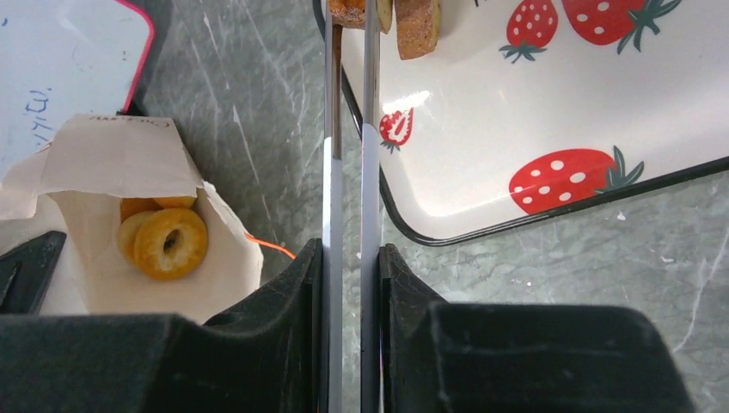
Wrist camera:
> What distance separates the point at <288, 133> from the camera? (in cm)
39.9 centimetres.
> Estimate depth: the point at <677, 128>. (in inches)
8.3 inches.
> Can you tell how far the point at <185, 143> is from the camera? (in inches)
20.4 inches.
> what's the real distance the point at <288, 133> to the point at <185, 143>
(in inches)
8.2 inches.
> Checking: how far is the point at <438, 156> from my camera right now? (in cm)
30.2 centimetres.
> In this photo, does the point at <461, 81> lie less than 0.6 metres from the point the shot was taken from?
Yes.
